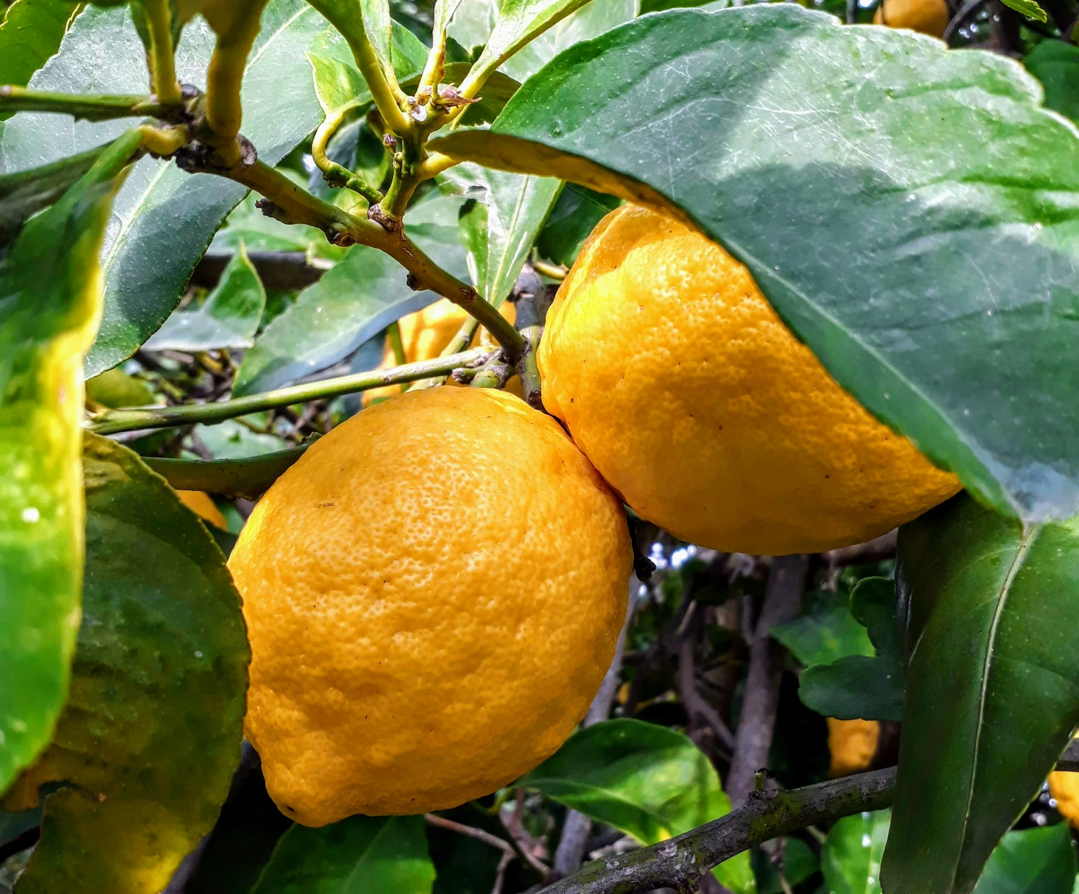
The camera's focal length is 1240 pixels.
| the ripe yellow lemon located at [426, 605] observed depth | 0.19 m |
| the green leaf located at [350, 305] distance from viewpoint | 0.32 m |
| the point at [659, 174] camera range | 0.17 m |
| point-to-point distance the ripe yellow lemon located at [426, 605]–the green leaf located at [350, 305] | 0.15 m |
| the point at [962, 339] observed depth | 0.16 m |
